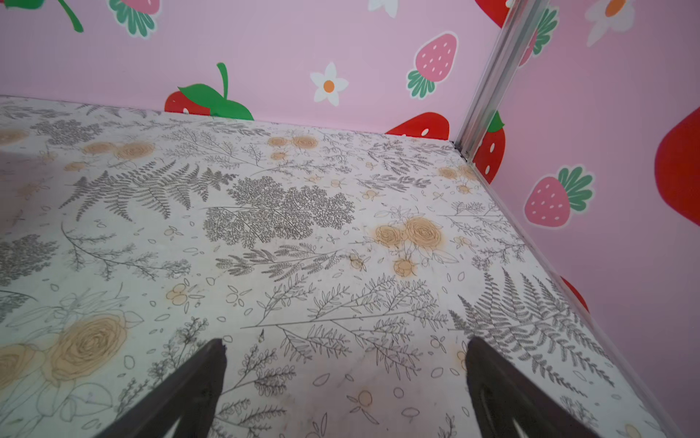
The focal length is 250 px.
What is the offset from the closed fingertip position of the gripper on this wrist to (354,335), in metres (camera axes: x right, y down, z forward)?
(0.008, 0.034, 0.086)

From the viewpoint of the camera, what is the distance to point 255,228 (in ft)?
0.796

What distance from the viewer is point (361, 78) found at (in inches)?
16.16

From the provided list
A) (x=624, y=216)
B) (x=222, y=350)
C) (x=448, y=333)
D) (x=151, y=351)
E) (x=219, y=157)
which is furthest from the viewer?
(x=219, y=157)

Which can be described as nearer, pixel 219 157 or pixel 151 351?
pixel 151 351

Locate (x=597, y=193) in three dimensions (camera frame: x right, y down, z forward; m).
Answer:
(0.276, -0.019, 0.268)

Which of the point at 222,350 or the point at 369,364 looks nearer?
the point at 222,350

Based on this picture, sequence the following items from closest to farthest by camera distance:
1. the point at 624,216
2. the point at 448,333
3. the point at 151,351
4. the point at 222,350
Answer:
the point at 222,350 → the point at 151,351 → the point at 448,333 → the point at 624,216

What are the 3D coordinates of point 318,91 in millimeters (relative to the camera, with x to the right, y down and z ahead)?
(-47, -194, 420)

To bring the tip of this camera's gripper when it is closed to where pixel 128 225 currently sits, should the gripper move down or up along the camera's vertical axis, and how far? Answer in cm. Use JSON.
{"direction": "up", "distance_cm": 4.0}

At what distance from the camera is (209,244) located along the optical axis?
0.222 metres

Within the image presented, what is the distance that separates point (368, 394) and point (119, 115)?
47.8 centimetres

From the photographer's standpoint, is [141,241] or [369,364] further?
[141,241]

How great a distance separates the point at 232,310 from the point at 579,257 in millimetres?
369

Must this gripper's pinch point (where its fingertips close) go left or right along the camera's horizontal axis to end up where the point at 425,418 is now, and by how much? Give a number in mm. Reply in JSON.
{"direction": "right", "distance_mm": 50}

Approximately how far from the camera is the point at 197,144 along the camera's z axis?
1.107ft

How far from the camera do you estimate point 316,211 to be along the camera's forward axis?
0.889 ft

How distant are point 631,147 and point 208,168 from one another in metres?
0.456

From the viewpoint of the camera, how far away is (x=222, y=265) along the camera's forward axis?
20.9 centimetres

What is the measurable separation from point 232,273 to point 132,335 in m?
0.070

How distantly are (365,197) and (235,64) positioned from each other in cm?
30.1

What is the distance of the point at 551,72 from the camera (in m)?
0.330

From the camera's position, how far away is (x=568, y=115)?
0.999ft

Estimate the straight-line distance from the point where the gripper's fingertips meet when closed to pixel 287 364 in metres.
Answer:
0.088

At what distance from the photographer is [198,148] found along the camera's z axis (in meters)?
0.332

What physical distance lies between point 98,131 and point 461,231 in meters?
0.483

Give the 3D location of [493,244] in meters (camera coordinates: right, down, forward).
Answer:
(0.162, 0.033, 0.269)
